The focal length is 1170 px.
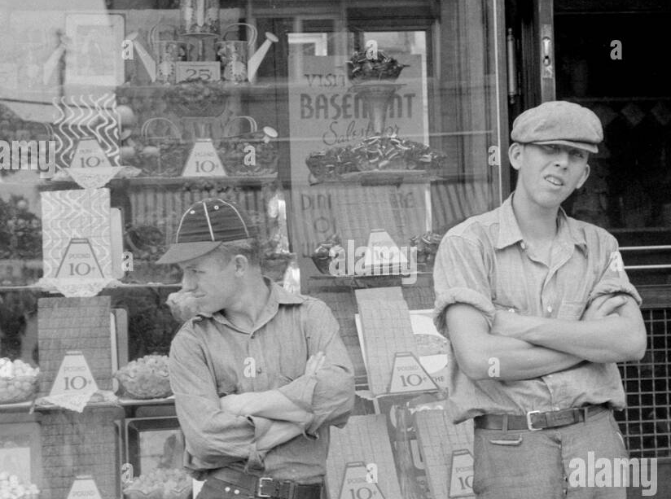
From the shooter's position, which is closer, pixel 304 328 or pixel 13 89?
pixel 304 328

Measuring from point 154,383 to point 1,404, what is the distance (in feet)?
1.91

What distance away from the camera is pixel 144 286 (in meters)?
4.56

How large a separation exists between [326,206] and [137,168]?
75 cm

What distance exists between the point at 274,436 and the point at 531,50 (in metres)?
1.98

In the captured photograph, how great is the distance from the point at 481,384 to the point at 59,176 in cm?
204

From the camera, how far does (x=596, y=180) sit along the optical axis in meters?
5.16

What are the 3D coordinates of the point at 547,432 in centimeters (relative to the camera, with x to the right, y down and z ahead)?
(60, 52, 330)

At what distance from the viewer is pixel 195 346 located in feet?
11.4

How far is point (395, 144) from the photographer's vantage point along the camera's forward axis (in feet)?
15.4

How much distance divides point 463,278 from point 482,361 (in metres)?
0.27

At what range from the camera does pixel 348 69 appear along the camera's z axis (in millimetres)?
4756

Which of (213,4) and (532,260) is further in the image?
(213,4)

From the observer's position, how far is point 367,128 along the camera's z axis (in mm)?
4735

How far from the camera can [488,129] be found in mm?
4528

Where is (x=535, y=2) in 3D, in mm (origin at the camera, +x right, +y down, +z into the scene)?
(726, -898, 4269)

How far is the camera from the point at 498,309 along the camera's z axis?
3.43 m

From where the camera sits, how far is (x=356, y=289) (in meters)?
4.63

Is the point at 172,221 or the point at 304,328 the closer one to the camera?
the point at 304,328

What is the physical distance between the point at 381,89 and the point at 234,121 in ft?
1.99

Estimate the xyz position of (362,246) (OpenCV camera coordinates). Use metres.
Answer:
(0.11, -0.01, 4.65)
